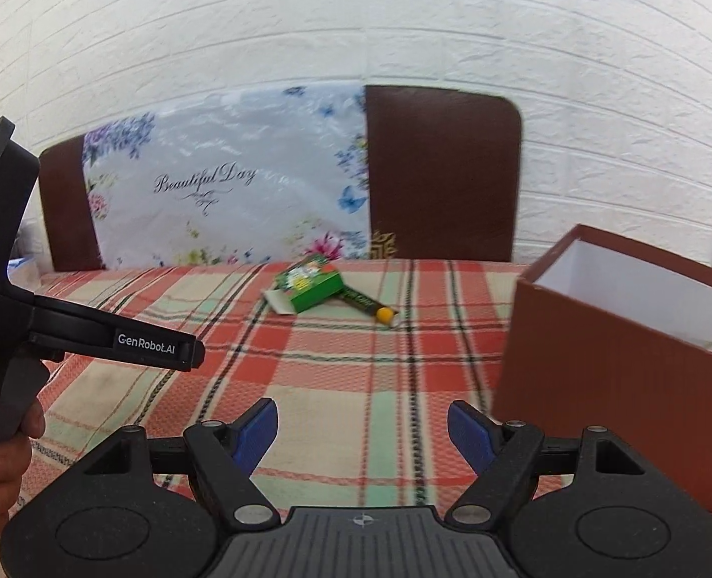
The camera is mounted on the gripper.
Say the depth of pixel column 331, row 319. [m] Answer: The depth of pixel column 331, row 319 is 0.367 metres.
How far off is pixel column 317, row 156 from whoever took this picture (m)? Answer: Pixel column 317, row 156 has a depth from the camera of 0.485 metres.
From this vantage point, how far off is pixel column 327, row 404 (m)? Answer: The camera's distance to pixel column 327, row 404 comes out to 0.252 metres.
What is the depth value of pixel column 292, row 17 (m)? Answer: The distance between the lens and pixel column 292, row 17 is 0.427 metres.
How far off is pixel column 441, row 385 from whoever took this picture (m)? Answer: Pixel column 441, row 385 lies at roughly 0.269 metres from the camera.
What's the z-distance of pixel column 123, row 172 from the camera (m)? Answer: The depth of pixel column 123, row 172 is 0.507 metres.
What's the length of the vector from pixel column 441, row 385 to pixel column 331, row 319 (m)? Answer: The vector from pixel column 441, row 385 to pixel column 331, row 319 has a length of 0.139 metres.
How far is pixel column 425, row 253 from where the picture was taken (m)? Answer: The distance from the camera to pixel column 425, row 253 is 0.526 metres.
